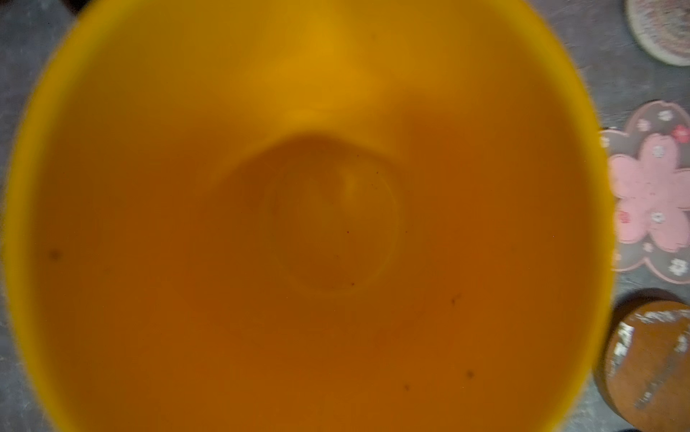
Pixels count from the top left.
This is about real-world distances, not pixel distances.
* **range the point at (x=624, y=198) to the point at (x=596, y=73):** 111 mm
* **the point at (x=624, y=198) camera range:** 222 mm
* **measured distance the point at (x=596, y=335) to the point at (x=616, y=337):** 266 mm
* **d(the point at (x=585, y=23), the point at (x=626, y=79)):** 62 mm
